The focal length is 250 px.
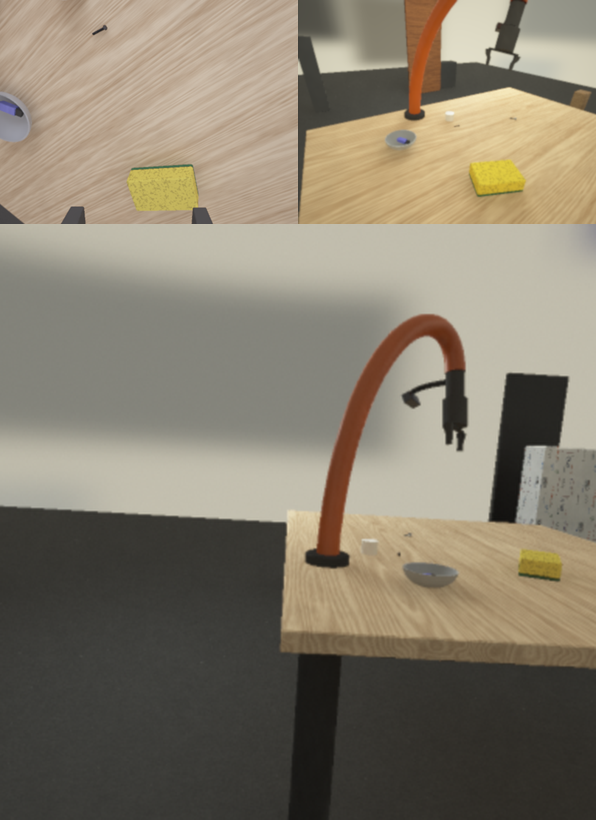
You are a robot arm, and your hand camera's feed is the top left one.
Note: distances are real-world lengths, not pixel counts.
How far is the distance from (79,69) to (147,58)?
0.358 feet

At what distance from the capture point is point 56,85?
1.330 ft

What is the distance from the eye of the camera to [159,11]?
323 millimetres

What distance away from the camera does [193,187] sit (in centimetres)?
40.6

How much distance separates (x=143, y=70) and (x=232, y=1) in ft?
0.478

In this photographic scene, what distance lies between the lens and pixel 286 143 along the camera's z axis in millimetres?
376

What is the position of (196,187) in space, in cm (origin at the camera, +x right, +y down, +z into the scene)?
(8.5, 13.5, 44.0)

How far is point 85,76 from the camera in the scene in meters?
0.388

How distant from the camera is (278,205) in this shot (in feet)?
1.428

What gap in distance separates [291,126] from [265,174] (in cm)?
9.8

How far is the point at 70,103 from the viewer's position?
0.417m

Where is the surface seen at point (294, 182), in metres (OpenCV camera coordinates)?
(0.240, 0.118, 0.406)

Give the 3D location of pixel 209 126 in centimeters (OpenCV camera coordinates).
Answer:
(9.4, 2.4, 38.8)

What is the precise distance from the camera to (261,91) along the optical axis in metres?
0.346

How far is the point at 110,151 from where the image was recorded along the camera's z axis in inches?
17.70
